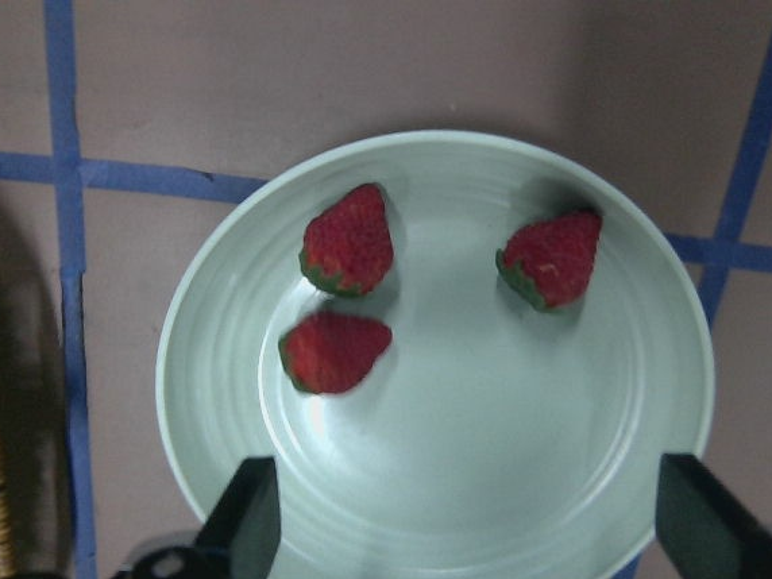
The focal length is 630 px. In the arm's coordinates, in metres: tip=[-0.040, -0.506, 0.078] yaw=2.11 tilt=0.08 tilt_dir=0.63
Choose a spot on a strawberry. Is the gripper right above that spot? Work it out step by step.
Strawberry: pixel (346, 257)
Spot straight below the gripper: (454, 365)
Offset right in the image ≈ -0.034 m
Offset up in the image ≈ 0.046 m
Image right, in the arm's axes = (cos(yaw), sin(yaw)) = (cos(2.11), sin(2.11)) = (-0.513, 0.858)
Image up, in the arm's axes = (-sin(yaw), cos(yaw)) = (-0.858, -0.513)
Move = offset right × image right + offset up × image up = -0.034 × (-0.513, 0.858) + 0.046 × (-0.858, -0.513) = (-0.022, -0.053) m
New position = tip + move = (-0.040, -0.506) + (-0.022, -0.053) = (-0.062, -0.559) m
Distance to move = √((-0.022)² + (-0.053)²) = 0.057 m
Lined up (within 0.02 m)? 0.057 ≥ 0.02, so no
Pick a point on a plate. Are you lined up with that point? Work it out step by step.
Plate: pixel (469, 491)
Spot straight below the gripper: (454, 365)
Offset right in the image ≈ 0.005 m
Offset up in the image ≈ -0.053 m
Image right, in the arm's axes = (cos(yaw), sin(yaw)) = (cos(2.11), sin(2.11)) = (-0.513, 0.858)
Image up, in the arm's axes = (-sin(yaw), cos(yaw)) = (-0.858, -0.513)
Move = offset right × image right + offset up × image up = 0.005 × (-0.513, 0.858) + (-0.053) × (-0.858, -0.513) = (0.043, 0.031) m
New position = tip + move = (-0.040, -0.506) + (0.043, 0.031) = (0.003, -0.475) m
Distance to move = √(0.043² + 0.031²) = 0.053 m
Lined up (within 0.02 m)? 0.053 ≥ 0.02, so no
